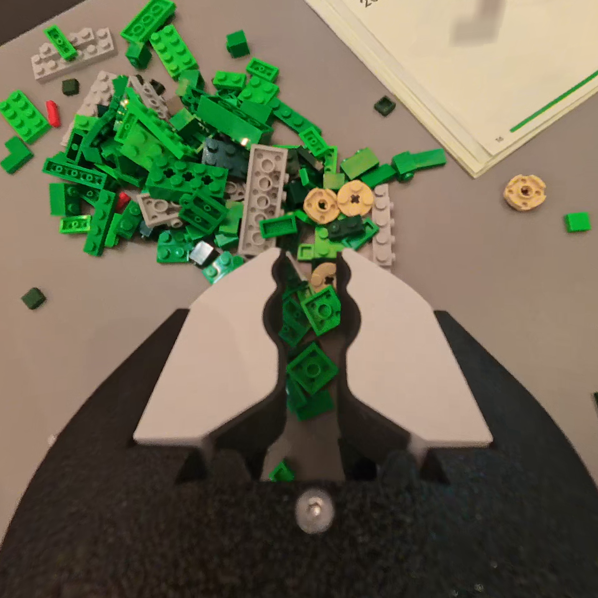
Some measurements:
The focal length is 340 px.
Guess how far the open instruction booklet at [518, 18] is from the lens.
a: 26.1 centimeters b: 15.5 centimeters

b

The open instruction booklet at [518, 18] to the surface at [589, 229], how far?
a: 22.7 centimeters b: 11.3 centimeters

b

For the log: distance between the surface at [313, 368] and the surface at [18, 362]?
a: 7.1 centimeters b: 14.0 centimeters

b

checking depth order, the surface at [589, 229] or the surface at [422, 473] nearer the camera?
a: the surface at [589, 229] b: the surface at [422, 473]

b

